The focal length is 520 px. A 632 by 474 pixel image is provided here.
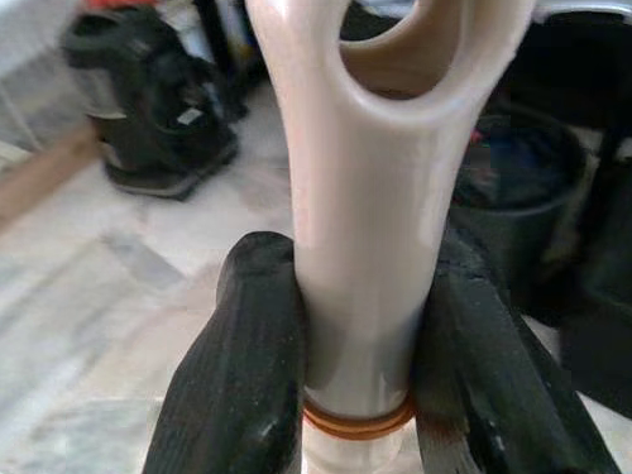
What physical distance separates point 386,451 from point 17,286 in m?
1.230

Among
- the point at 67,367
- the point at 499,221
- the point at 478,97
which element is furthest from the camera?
the point at 67,367

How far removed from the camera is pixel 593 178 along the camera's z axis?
91.5 centimetres

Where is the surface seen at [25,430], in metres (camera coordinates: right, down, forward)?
(-0.503, 0.335, 0.897)

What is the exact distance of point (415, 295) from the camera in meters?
0.075

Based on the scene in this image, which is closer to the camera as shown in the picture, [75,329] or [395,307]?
[395,307]

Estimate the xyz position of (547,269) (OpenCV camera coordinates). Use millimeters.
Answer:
(410, 58, 916)

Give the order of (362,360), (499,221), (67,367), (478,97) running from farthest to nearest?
(67,367) > (499,221) > (362,360) > (478,97)

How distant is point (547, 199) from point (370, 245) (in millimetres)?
814

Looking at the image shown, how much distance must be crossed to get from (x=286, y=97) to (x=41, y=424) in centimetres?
102.5

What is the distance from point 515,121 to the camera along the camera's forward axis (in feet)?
2.842

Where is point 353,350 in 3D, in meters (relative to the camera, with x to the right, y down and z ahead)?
(0.006, 0.017, 0.079)

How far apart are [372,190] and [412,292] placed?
0.064 ft

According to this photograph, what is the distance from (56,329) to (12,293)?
17.5cm

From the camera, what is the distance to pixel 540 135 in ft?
2.789

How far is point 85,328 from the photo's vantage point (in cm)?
102.5

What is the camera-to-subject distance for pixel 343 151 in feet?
0.197

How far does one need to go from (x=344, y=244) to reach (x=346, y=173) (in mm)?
10

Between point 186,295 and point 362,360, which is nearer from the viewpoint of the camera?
point 362,360

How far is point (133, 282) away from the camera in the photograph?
108.7 centimetres

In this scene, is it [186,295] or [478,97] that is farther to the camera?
[186,295]

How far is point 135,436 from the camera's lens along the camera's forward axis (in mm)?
862

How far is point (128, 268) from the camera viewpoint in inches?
43.91
